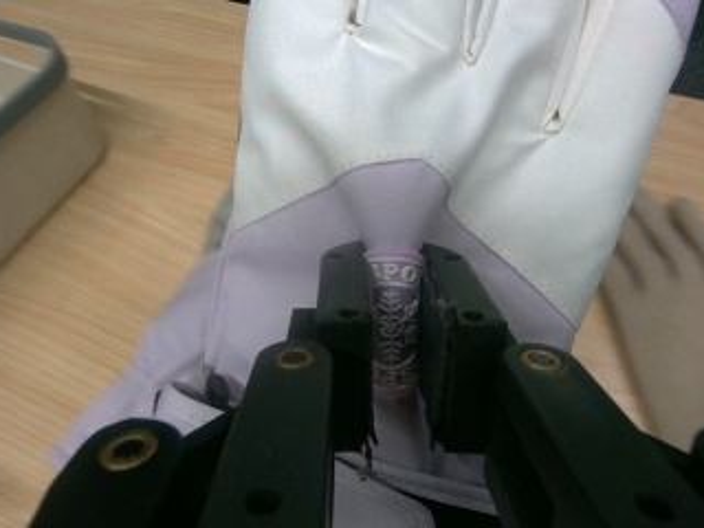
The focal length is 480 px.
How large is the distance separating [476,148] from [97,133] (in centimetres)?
34.3

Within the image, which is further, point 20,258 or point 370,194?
point 20,258

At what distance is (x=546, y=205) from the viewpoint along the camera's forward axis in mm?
132

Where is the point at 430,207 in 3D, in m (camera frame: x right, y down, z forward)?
(0.018, -0.013, 0.112)

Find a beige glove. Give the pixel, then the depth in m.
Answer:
[689, 298], 0.293 m

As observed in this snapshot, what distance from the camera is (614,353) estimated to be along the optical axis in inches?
10.97

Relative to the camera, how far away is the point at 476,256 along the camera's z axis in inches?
5.10

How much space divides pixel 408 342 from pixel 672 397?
240 mm

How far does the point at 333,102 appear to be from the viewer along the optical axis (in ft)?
0.376

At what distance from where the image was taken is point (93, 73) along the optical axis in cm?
43.3

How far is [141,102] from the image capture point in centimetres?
41.0

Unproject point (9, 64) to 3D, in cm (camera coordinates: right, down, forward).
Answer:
(-26.5, -15.5, 36.2)

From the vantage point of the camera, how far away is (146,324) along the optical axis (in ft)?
0.991

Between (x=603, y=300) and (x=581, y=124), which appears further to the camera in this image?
(x=603, y=300)

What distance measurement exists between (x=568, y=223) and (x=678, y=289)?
0.712ft

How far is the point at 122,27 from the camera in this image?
1.539 feet

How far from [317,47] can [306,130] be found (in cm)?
2.0

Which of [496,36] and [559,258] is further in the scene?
[559,258]
